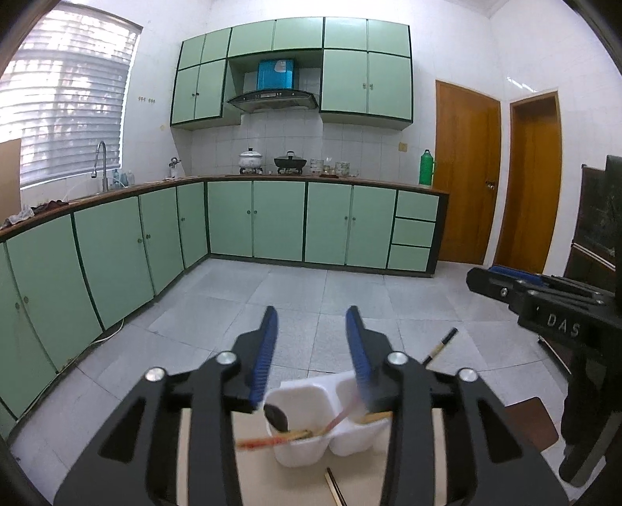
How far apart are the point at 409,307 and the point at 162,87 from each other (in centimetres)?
298.4

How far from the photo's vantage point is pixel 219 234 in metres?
2.166

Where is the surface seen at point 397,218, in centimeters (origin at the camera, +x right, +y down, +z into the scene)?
(71.0, -28.4, 188.4)

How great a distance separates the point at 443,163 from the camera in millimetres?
2151

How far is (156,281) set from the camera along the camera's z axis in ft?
4.656

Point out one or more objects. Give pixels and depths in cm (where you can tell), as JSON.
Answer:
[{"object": "white two-compartment holder", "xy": [311, 395], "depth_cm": 23.9}, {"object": "red chopstick", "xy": [287, 438]}, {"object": "loose chopstick", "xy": [336, 489]}, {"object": "dark spoon", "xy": [276, 414], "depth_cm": 20.5}, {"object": "light wooden table", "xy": [295, 489]}]

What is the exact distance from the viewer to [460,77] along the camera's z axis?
5.753 feet

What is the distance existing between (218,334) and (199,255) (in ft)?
3.499

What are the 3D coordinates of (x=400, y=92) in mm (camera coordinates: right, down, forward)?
(749, -1353, 1600)

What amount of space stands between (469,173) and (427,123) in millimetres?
716

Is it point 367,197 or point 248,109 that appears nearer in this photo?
point 367,197

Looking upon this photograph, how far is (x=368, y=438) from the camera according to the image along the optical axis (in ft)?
0.712

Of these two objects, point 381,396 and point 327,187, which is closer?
point 381,396

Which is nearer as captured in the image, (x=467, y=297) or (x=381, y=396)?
(x=381, y=396)

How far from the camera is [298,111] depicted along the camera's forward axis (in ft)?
7.203

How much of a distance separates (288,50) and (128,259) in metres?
2.108

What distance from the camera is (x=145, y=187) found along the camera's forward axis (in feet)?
4.034

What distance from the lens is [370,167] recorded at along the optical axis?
229.6cm
